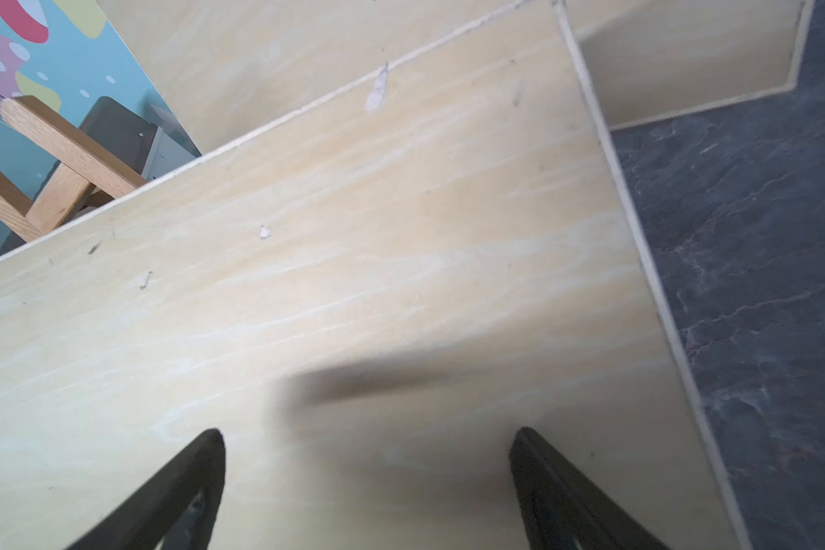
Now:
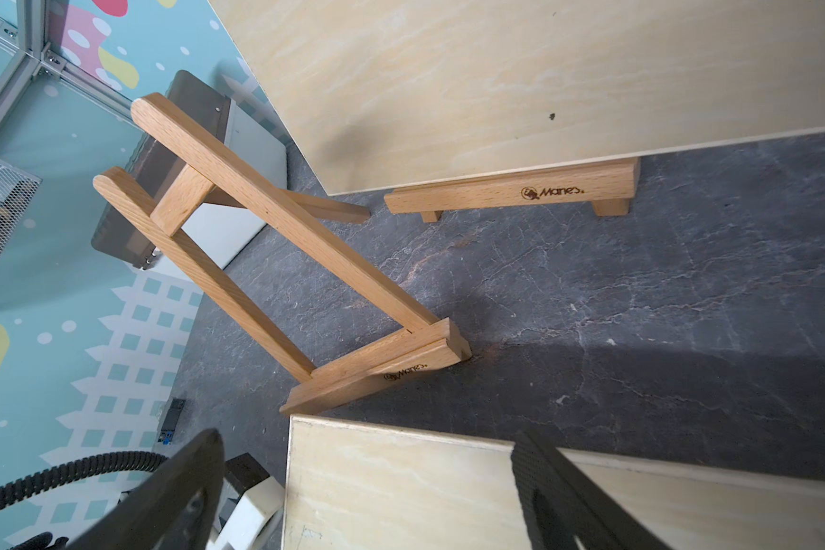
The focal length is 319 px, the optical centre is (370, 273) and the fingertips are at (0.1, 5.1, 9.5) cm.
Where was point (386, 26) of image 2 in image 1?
[266, 56]
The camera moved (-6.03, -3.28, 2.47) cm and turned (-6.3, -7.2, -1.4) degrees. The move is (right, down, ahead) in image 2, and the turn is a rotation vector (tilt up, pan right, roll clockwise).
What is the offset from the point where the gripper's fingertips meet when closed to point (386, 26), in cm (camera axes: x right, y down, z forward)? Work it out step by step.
Match in image 1: (266, 56)
Lens distortion: small
With the camera's turn undone = (266, 56) rotated by (6.3, 7.2, 1.4) degrees = (308, 7)
Disparity in x = 308 - 386 = -78 px
Pixels from centre = 308 - 370 = -62 px
Depth = (focal length * move right - pixels from centre * move ahead) / disparity = (319 * (-6.03) - (-62) * 2.47) / (-78) = (-1923.57 - (-153.14)) / (-78) = -1770.43 / (-78) = 22.7 cm
Right of the camera ≈ 1.2 cm
Down from the camera ≈ -16.4 cm
Offset = (right, down, depth) - fingertips = (1.2, -16.4, 22.7) - (0.1, 5.1, 9.5) = (1.1, -21.5, 13.2) cm
Between the fingers? no
